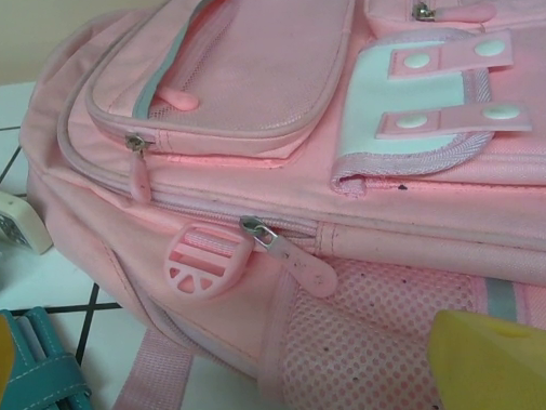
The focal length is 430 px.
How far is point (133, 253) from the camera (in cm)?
19.8
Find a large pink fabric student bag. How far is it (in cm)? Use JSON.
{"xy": [295, 160], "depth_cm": 20.6}
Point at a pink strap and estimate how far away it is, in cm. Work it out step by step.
Position in the image: (149, 400)
Endpoints: (126, 381), (179, 405)
Apparent size = sqrt((179 - 126)^2 + (405 - 381)^2) = 58 px
Real size ≈ 2.6 cm
Distance from the camera = focal length * real size / apparent size = 430 * 2.6 / 58 = 19.3 cm
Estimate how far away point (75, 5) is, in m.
0.446
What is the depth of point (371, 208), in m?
0.176
